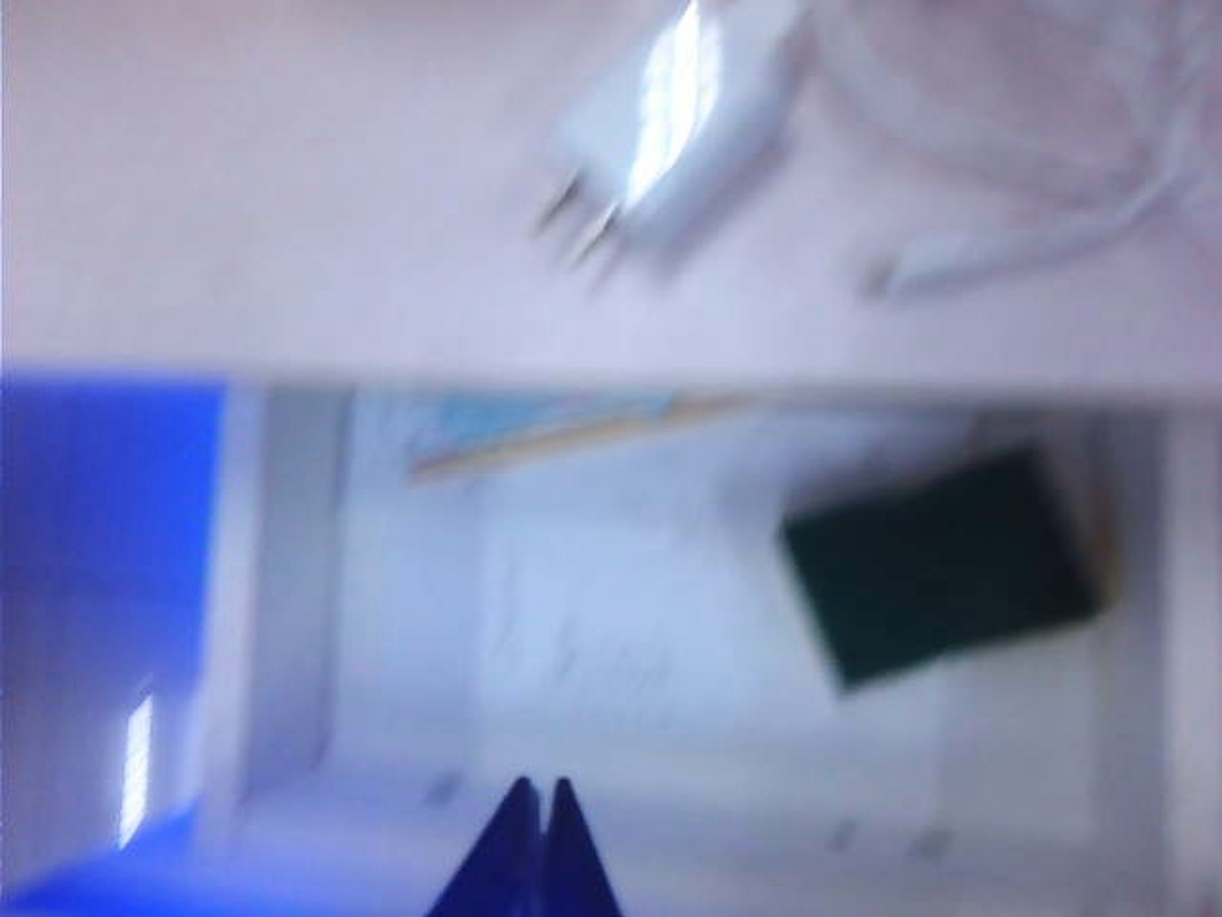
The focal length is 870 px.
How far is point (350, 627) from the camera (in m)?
0.400
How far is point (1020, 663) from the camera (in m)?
0.349
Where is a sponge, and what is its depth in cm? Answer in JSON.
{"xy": [940, 562], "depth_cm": 33.9}
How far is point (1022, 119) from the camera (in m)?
0.205
